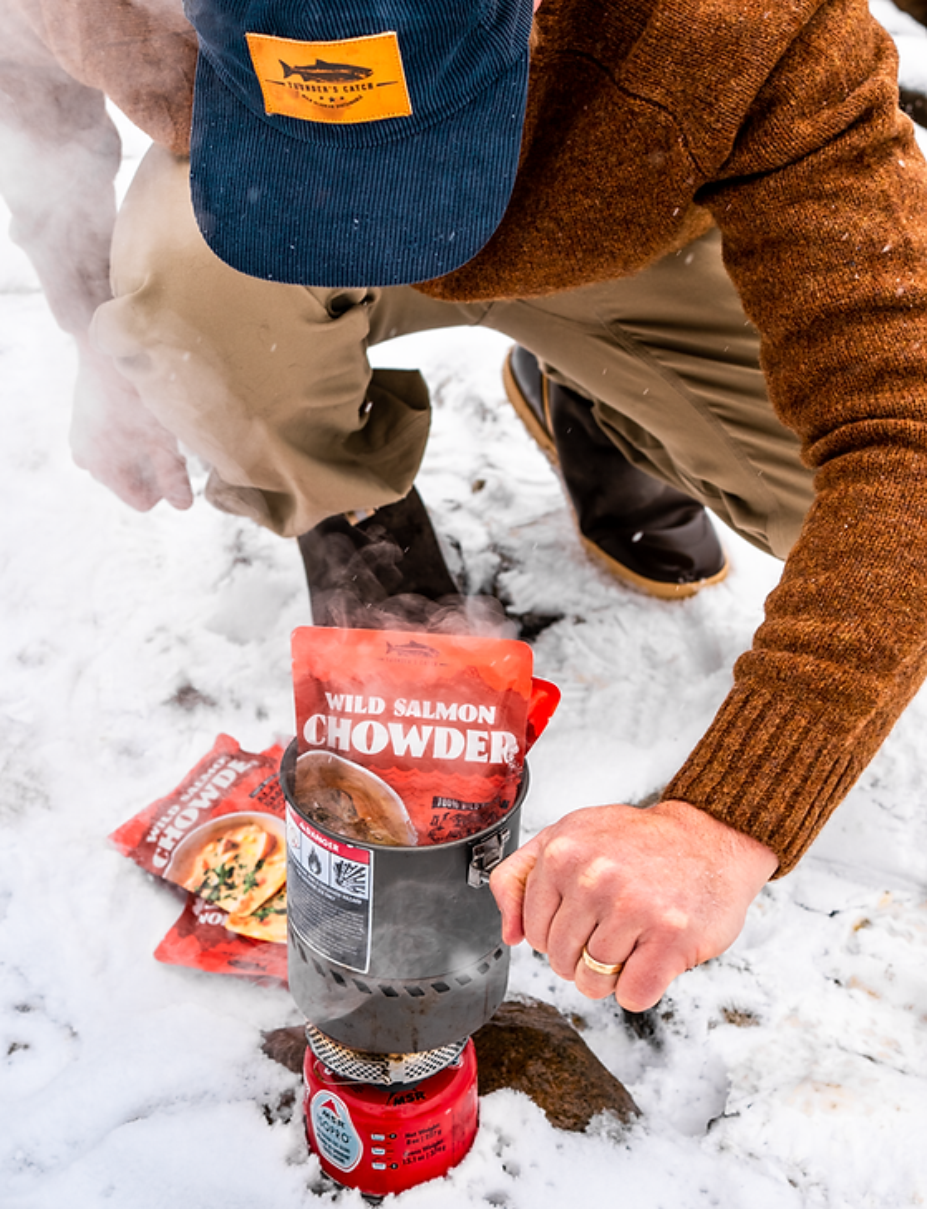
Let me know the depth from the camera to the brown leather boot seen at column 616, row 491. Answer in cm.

134.0 centimetres

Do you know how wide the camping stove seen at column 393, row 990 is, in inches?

5.1 inches

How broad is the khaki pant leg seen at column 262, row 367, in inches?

6.4 inches

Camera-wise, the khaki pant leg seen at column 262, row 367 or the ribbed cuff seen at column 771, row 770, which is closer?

the ribbed cuff

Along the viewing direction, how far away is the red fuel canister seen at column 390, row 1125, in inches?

33.1 inches

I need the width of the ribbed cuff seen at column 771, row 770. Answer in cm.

9.9 centimetres

